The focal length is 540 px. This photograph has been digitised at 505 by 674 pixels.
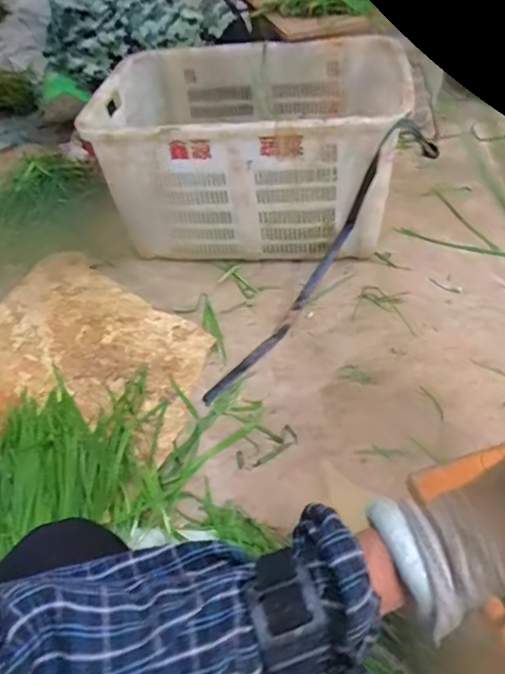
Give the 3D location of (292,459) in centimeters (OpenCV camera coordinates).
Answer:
(6.7, 20.5, 90.1)

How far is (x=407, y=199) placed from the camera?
1285 mm

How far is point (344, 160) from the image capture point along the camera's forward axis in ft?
3.35

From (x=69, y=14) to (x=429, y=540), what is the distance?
1339 mm

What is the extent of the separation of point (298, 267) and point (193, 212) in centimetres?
25.6

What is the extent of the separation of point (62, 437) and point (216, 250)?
0.52 meters

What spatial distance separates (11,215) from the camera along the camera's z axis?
48.94 inches

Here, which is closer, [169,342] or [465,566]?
[465,566]

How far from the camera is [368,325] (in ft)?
3.59

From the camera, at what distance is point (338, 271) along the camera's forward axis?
3.923 feet

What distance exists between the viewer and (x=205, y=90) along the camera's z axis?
1.32m

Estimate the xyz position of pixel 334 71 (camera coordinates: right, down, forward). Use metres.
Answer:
(0.206, -0.669, 1.351)

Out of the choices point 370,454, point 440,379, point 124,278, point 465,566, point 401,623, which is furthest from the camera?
point 124,278

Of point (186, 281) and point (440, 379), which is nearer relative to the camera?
point (440, 379)

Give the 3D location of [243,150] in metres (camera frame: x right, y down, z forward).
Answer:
(-0.017, -0.354, 1.017)

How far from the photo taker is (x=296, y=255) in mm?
1190

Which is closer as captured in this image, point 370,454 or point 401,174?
point 370,454

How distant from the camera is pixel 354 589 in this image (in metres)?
0.26

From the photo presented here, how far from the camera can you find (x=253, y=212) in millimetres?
1126

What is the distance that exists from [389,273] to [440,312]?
14.7 cm

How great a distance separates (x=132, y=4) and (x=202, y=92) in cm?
23.5

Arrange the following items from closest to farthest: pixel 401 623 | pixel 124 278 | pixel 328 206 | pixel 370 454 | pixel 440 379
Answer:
pixel 401 623, pixel 370 454, pixel 440 379, pixel 328 206, pixel 124 278

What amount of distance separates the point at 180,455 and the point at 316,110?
3.190 ft
